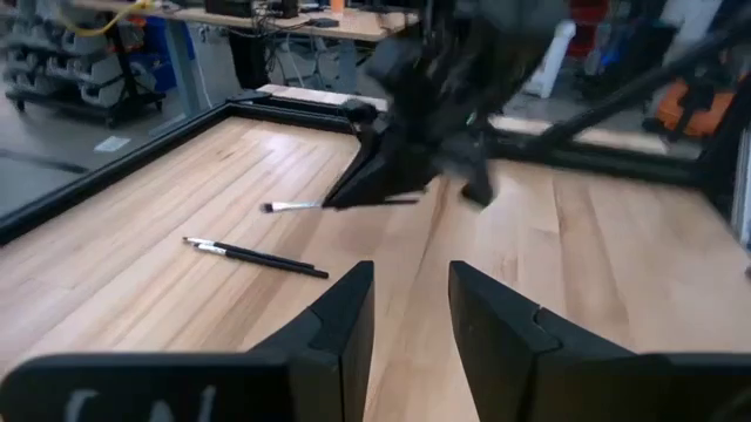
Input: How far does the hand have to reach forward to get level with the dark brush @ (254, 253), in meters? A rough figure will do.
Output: 0.23 meters
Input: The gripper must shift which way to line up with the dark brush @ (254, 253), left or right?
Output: left
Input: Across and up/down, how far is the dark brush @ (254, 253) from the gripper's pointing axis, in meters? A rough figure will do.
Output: 0.13 meters to the left; 0.10 meters down
